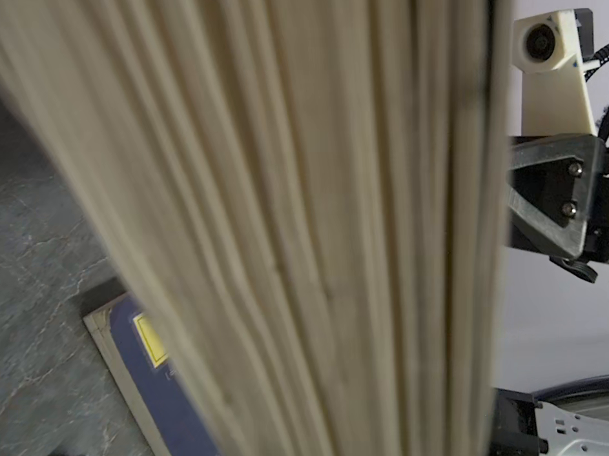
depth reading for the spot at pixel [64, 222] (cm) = 27.0
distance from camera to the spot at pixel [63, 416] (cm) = 24.2
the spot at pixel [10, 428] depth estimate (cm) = 22.5
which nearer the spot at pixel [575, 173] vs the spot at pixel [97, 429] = spot at pixel [575, 173]
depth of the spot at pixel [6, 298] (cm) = 23.9
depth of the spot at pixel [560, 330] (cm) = 67.3
